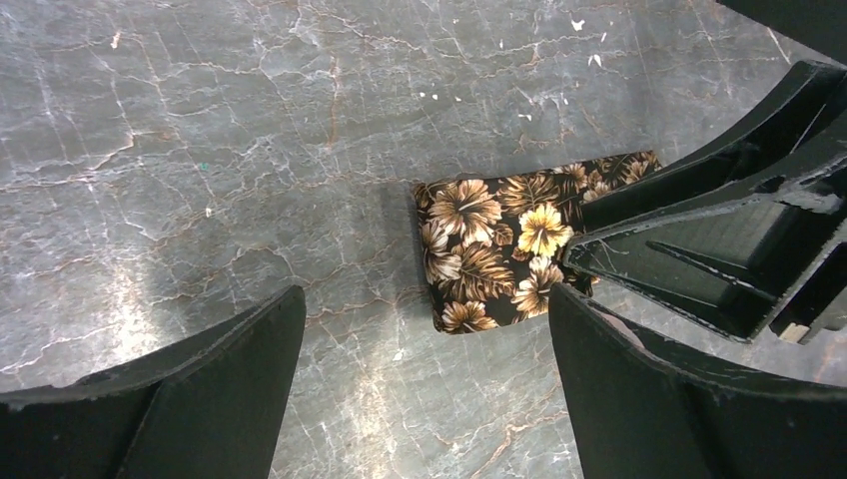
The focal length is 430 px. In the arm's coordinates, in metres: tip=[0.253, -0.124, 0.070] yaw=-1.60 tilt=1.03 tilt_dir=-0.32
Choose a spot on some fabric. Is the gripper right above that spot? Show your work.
Fabric: pixel (498, 224)
Where the gripper would land: (371, 290)
Gap right in the image ≈ 0.046 m
Gap up in the image ≈ 0.028 m
Image right, in the arm's axes = (cos(yaw), sin(yaw)) = (cos(-1.60), sin(-1.60)) = (-0.029, -1.000)
Image up, in the arm's axes = (-sin(yaw), cos(yaw)) = (1.000, -0.029)
Move = gap right * image right + gap up * image up = 0.046 * (-0.029, -1.000) + 0.028 * (1.000, -0.029) = (0.027, -0.047) m
Target = tip + move = (0.253, -0.124) + (0.027, -0.047) = (0.280, -0.171) m
Distance to move = sqrt(0.027^2 + (-0.047)^2) = 0.054 m
Lined up (within 0.02 m)? 0.054 >= 0.02, so no
